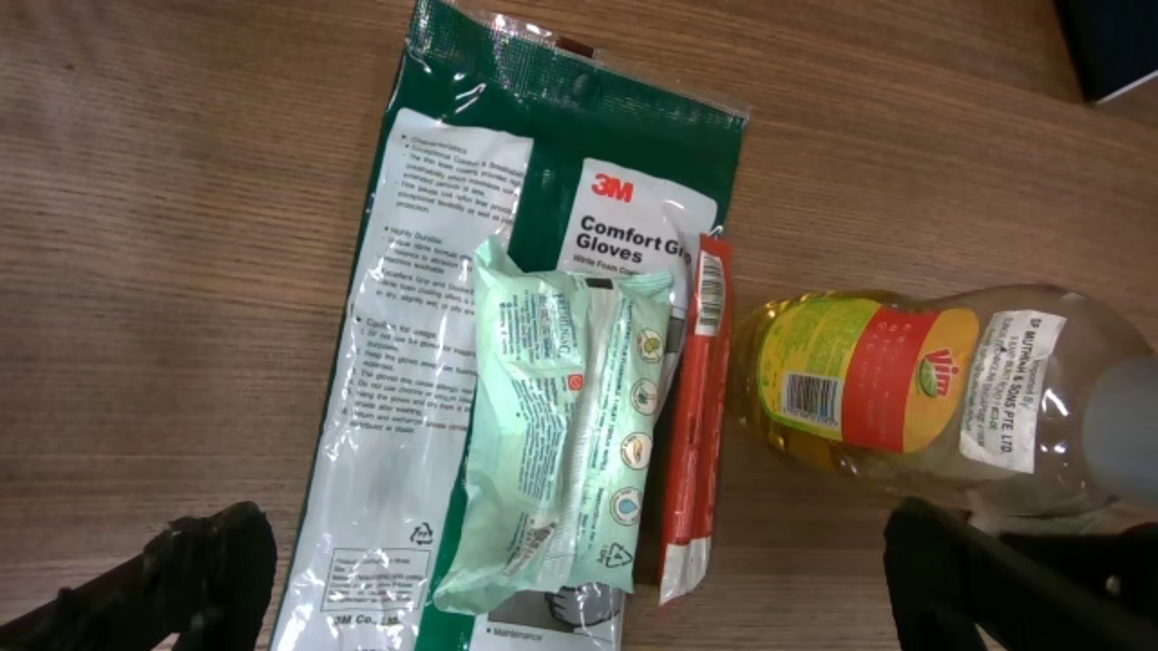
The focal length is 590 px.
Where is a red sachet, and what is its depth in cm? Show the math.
Position in the image: (697, 416)
Edges: (681, 595), (712, 235)
Apparent size = sqrt((712 - 681)^2 + (595 - 235)^2) = 361 px
Physical size: about 14.4 cm
Depth = focal length * physical size / apparent size = 590 * 14.4 / 361 = 23.5 cm
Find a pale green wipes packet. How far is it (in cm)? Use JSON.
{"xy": [550, 434], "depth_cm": 19.1}
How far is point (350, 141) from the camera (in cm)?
21.8
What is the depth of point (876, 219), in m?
0.272
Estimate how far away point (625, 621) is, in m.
0.246
